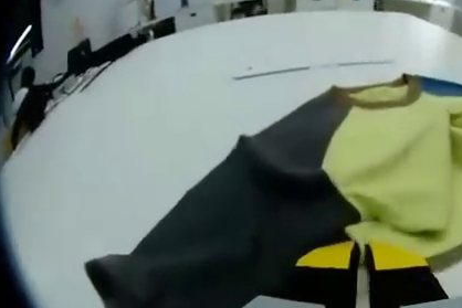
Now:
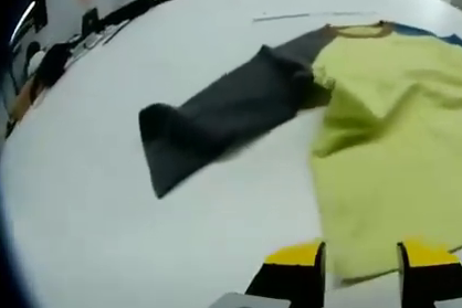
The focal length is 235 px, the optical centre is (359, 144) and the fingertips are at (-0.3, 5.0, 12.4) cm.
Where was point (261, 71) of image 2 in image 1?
[240, 189]
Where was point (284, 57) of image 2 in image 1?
[271, 162]
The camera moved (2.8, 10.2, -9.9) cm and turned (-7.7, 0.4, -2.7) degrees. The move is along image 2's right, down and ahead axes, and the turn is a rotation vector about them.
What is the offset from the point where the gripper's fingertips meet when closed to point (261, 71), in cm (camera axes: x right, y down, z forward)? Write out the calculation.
Match in image 1: (240, 189)
Lens distortion: too large to triangulate
Estimated depth ≈ 27.1 cm
Right of the camera ≈ -12.6 cm
Down from the camera ≈ -9.4 cm
Offset = (right, down, depth) − fingertips = (-12.6, -9.4, 27.1) − (-0.3, 5.0, 12.4) = (-12.3, -14.4, 14.7) cm
Between the fingers? no
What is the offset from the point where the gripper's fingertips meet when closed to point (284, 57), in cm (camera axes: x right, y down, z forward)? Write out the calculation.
Match in image 1: (271, 162)
Lens distortion: too large to triangulate
Estimated depth ≈ 28.6 cm
Right of the camera ≈ -10.0 cm
Down from the camera ≈ -11.5 cm
Offset = (right, down, depth) − fingertips = (-10.0, -11.5, 28.6) − (-0.3, 5.0, 12.4) = (-9.7, -16.5, 16.2) cm
Between the fingers? no
